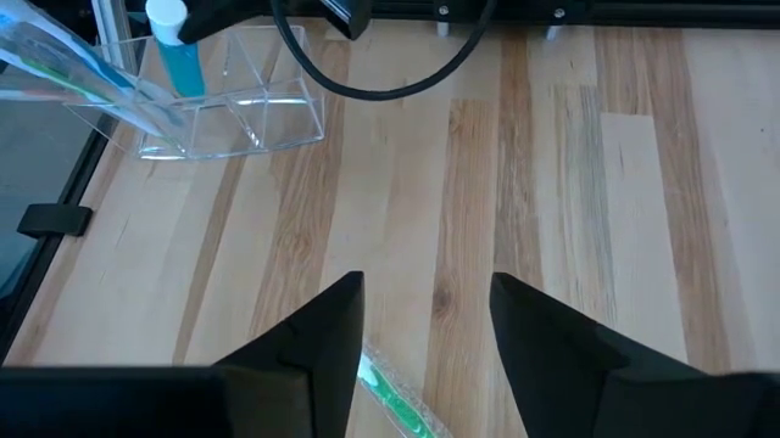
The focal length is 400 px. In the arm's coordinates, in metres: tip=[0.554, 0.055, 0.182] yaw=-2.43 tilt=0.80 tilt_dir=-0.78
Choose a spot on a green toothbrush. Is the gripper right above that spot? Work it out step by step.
Green toothbrush: pixel (396, 396)
Going straight down, the gripper lands at: (424, 359)
Gap right in the picture ≈ -0.019 m
Gap up in the picture ≈ -0.023 m
Picture right, in the arm's axes = (cos(yaw), sin(yaw)) = (cos(-2.43), sin(-2.43)) = (-0.757, -0.653)
Picture up, in the arm's axes = (-sin(yaw), cos(yaw)) = (0.653, -0.757)
Move = gap right * picture right + gap up * picture up = -0.019 * (-0.757, -0.653) + (-0.023) * (0.653, -0.757) = (-0.001, 0.030) m
Target = tip + move = (0.554, 0.055) + (-0.001, 0.030) = (0.553, 0.085) m
Length of the move = sqrt((-0.001)^2 + 0.030^2) = 0.030 m
Lined up (within 0.02 m)? 0.030 >= 0.02, so no
